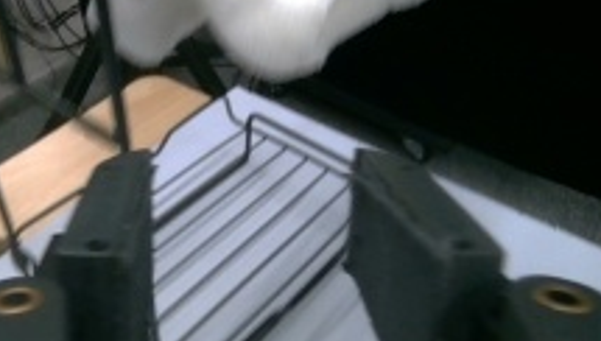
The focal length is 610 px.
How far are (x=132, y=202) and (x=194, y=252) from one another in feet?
1.023

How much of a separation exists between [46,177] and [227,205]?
14.9cm

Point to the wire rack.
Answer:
(227,250)

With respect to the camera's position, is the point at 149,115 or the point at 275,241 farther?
the point at 149,115

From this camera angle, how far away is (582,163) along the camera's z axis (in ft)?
4.249

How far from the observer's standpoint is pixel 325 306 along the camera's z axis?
0.376 metres

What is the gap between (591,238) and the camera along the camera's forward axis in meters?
1.283

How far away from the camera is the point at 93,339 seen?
75mm

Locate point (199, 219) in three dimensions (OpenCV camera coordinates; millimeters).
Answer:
(-70, 34, 416)

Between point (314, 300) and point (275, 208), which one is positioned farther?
point (275, 208)

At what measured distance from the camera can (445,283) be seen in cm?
7.3

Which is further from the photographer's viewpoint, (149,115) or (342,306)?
(149,115)

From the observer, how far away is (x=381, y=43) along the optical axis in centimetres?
133.6

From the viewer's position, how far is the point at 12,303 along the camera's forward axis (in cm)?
6.7

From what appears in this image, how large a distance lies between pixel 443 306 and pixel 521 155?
1.347 metres

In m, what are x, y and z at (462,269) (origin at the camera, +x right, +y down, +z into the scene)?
(0.018, 0.011, 0.072)

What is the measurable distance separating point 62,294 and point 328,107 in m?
1.469

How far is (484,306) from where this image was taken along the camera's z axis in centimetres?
7.5
